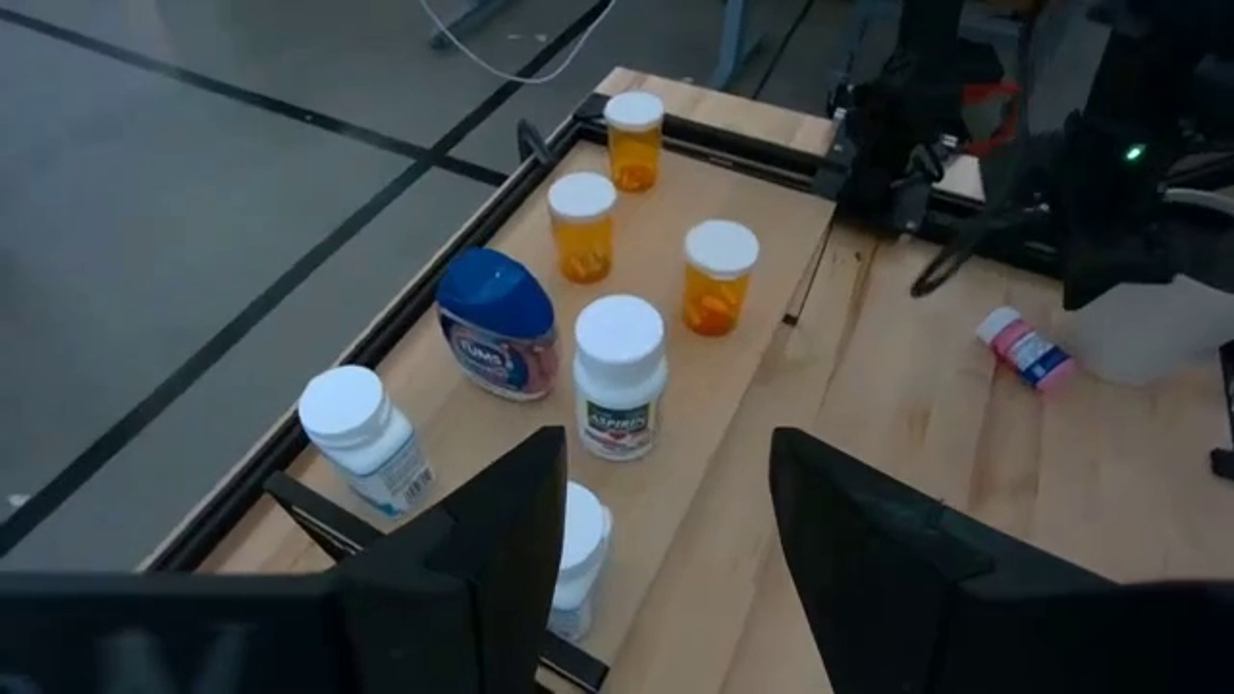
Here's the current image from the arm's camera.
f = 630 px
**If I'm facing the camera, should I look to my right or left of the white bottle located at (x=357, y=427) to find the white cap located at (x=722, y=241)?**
left

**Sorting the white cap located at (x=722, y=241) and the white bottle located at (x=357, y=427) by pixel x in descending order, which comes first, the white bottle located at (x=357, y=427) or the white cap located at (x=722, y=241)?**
the white cap

